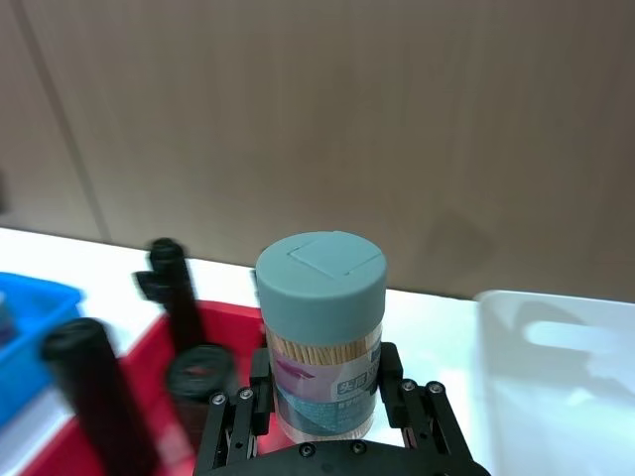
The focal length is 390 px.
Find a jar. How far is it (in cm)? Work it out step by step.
Pixel: (320, 280)
Edge pixels: (266, 339), (380, 332)
Size in pixels = √((380 - 266)² + (339 - 332)²) = 114 px
Actual size ≈ 3.8 cm
Distance from the camera = focal length × actual size / size in pixels = 390 × 3.8 / 114 = 13.0 cm
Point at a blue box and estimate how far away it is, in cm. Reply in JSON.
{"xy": [41, 304], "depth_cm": 48.6}
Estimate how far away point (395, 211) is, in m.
0.49
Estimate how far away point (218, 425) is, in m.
0.13
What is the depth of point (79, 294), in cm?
45.6
